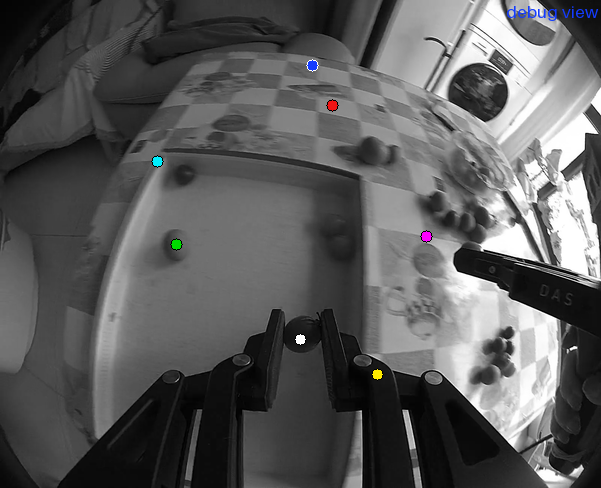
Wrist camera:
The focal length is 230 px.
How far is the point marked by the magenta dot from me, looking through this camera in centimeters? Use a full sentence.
By my estimate, the point marked by the magenta dot is 24.2 cm from the camera.
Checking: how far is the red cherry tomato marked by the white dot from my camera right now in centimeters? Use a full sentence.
The camera sees the red cherry tomato marked by the white dot at a depth of 10.8 cm.
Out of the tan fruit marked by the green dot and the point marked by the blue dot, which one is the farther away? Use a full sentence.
Out of the tan fruit marked by the green dot and the point marked by the blue dot, the one further from the camera is the point marked by the blue dot.
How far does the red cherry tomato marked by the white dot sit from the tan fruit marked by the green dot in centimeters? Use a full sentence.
Going straight from the tan fruit marked by the green dot to the red cherry tomato marked by the white dot covers 12.8 cm.
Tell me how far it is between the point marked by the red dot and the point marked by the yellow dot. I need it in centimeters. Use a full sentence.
From the point marked by the red dot to the point marked by the yellow dot it is 36.9 cm.
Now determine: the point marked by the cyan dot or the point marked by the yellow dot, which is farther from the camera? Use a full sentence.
Of the point marked by the cyan dot and the point marked by the yellow dot, the one with the larger depth is the point marked by the cyan dot.
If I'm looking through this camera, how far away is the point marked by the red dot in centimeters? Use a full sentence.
From the viewpoint of this photo, the point marked by the red dot is 30.8 cm away.
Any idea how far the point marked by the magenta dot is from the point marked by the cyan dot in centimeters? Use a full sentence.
The distance separating the point marked by the magenta dot and the point marked by the cyan dot is roughly 30.3 cm.
